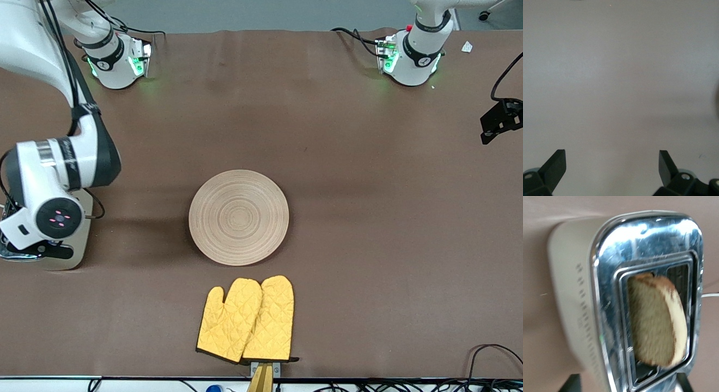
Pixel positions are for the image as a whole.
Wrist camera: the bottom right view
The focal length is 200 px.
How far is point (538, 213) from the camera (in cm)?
28.2
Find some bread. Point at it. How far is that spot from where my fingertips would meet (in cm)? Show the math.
Where the fingertips would meet: pixel (628, 379), depth ≈ 16.4 cm
Bread: pixel (656, 318), depth ≈ 19.4 cm
Ahead = object depth - fingertip depth = 19.4 - 16.4 = 3.0 cm
Right of the fingertips ≈ 2.5 cm
Down from the fingertips ≈ -4.8 cm
Straight-line distance = sqrt(ahead^2 + right^2 + down^2) = sqrt(3.0^2 + 2.5^2 + (-4.8)^2) = 6.2 cm
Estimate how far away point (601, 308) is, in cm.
18.4
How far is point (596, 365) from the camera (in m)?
0.234
